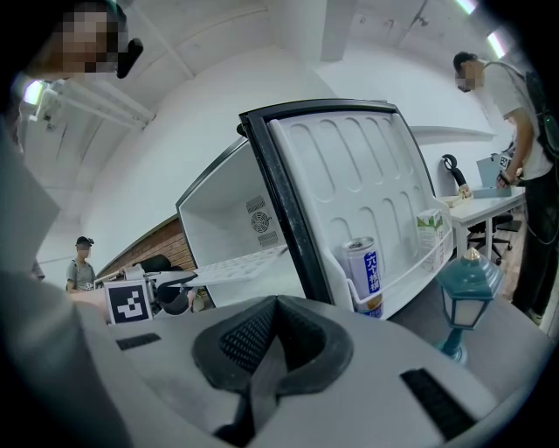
distance from camera to the door at [349, 202] - 20.3 cm
distance from camera to the can at [362, 273] - 15.0 cm
lens-to-pixel [219, 270] distance - 23.7 cm
the door at [349, 202] to pixel [159, 264] straight line - 141.6 cm
pixel [159, 264] distance from lens - 89.6 cm
pixel [260, 240] depth estimate - 52.8 cm
